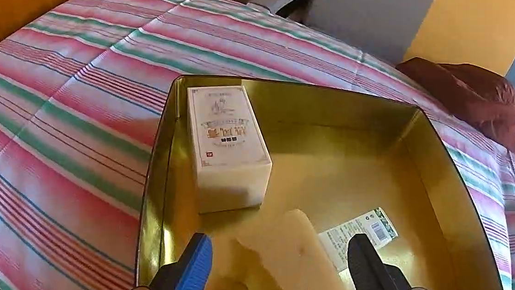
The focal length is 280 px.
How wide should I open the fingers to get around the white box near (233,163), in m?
0.050 m
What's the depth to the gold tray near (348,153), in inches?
11.4 in
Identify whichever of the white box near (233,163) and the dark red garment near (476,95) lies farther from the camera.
The dark red garment
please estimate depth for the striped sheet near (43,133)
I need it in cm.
21.4 cm
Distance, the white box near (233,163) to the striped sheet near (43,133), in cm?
21.3 cm
